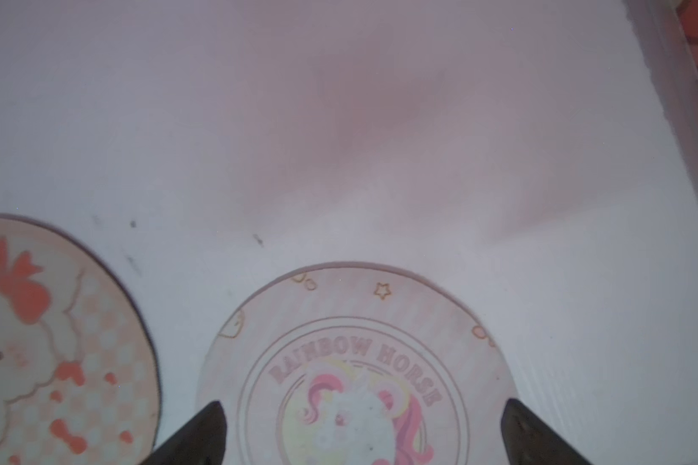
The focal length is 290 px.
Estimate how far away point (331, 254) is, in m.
0.150
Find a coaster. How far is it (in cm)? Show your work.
Pixel: (358, 377)
Edge pixels: (199, 386), (514, 386)
Span in pixels = 514 − 199 = 315 px
Actual span ≈ 17.3 cm
Depth = focal length × actual span ÷ span in pixels = 290 × 17.3 ÷ 315 = 15.9 cm
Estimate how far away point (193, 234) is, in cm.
15.5
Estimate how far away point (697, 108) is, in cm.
13.2
